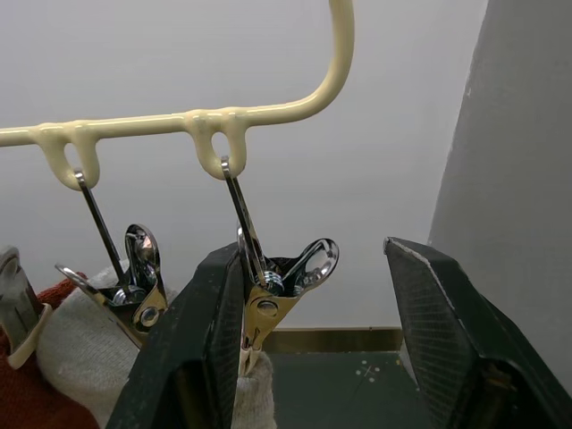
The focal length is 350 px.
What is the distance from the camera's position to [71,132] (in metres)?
0.099

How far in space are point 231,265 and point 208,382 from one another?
0.029m

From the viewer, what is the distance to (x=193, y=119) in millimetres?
99

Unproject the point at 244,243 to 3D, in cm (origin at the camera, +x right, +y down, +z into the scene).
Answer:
(-1.2, 0.9, 9.9)

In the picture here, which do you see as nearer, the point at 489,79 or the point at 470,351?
the point at 470,351

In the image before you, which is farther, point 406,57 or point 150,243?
point 406,57

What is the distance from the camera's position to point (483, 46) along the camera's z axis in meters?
0.502

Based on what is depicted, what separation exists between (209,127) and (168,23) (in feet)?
1.586

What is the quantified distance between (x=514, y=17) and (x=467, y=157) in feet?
0.648

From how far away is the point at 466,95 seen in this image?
54.8 cm

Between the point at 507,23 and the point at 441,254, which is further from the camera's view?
the point at 507,23

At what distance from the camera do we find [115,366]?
11.9 centimetres

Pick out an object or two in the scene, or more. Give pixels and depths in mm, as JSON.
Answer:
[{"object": "silver clip", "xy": [278, 286], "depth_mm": 105}]

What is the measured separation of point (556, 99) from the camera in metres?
0.388

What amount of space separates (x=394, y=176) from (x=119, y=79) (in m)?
0.475

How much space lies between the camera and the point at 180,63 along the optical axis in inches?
20.38

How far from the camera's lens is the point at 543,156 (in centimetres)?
41.0

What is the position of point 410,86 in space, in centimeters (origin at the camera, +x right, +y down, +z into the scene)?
(19.5, -19.8, 54.5)
